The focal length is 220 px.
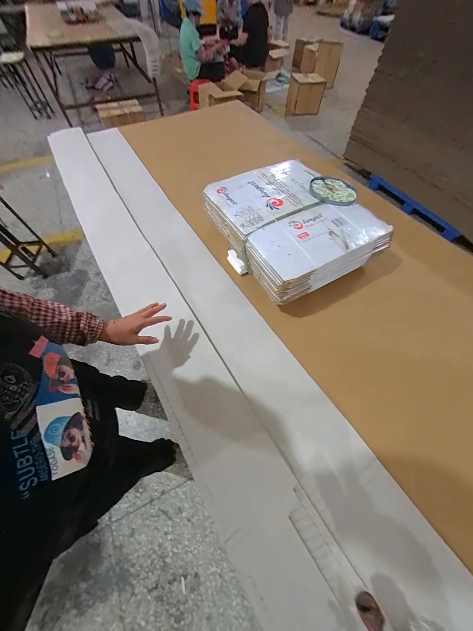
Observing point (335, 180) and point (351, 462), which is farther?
point (335, 180)

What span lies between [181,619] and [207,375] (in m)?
1.090

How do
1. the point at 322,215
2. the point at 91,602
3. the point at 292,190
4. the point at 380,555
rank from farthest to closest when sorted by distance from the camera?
the point at 91,602 → the point at 292,190 → the point at 322,215 → the point at 380,555

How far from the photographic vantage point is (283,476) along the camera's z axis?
0.488 meters

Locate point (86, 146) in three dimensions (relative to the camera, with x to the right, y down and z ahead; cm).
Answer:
(-84.5, -95.0, 124.3)

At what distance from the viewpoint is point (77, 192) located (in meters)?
1.046

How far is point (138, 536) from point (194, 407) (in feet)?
3.095

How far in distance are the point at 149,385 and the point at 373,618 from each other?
119.2cm

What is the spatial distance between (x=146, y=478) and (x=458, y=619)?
113.5 cm

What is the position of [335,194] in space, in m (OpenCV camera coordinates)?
(0.343, -0.418, 0.763)

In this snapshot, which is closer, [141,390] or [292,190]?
[292,190]

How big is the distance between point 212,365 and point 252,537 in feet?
1.181

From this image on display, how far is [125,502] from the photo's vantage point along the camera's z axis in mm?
1052

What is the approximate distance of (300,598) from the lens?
15.89 inches

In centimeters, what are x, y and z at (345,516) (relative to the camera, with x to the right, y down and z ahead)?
(22.7, 41.6, 45.8)

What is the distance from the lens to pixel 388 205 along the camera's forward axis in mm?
1032

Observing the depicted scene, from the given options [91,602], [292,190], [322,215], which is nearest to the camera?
[322,215]

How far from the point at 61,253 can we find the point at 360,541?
2493mm

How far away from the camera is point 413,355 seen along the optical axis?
64.4cm

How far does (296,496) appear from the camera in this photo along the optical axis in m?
0.473

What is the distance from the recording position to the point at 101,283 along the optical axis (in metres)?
1.746

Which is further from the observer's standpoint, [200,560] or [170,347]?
[200,560]

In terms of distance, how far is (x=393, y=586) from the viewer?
16.40 inches
